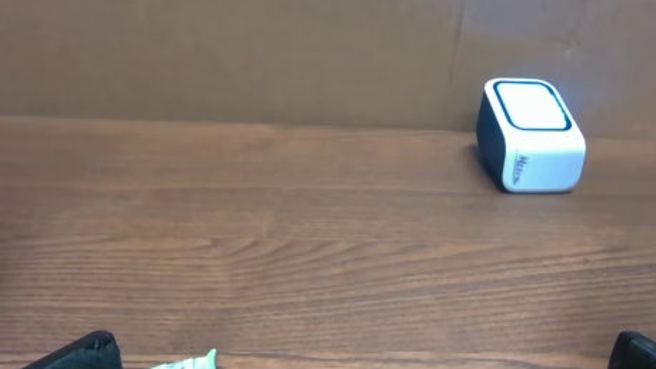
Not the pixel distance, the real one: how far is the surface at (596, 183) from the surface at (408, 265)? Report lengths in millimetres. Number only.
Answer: 280
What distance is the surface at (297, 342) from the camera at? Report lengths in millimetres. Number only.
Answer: 306
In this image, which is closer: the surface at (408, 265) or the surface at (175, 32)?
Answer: surface at (408, 265)
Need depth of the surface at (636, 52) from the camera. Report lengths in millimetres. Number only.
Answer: 565
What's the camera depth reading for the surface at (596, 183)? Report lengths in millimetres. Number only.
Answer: 506
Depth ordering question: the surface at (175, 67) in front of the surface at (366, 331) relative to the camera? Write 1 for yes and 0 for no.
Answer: 0
